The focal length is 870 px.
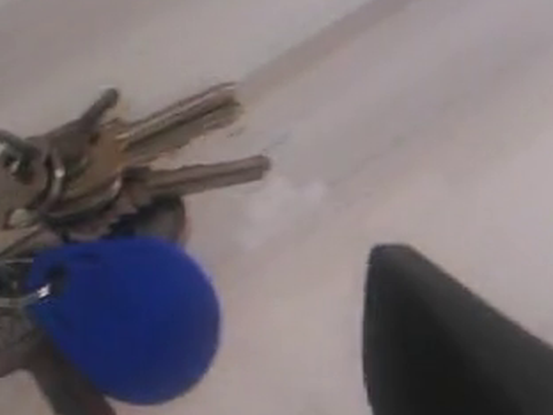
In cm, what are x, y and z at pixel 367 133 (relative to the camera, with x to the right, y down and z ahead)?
(2.8, -2.2, 26.9)

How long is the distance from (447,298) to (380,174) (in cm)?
16.2

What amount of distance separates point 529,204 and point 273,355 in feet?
0.28

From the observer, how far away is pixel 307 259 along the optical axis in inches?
9.82

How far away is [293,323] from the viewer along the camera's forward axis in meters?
0.24

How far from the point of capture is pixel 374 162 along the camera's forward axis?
0.27 meters

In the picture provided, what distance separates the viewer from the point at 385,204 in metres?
0.26

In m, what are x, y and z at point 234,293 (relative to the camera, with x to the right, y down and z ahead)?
(-0.012, 0.023, 0.244)

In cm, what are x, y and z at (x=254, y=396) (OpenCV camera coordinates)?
(-0.6, 4.8, 23.3)

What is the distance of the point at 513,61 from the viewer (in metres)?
0.28

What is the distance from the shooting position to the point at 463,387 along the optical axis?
9.1 cm

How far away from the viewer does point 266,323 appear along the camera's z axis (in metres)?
0.24

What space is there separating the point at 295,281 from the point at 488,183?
65 mm

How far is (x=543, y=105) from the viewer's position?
27.6cm

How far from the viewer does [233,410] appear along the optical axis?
0.23m

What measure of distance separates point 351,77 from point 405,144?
1.11 inches
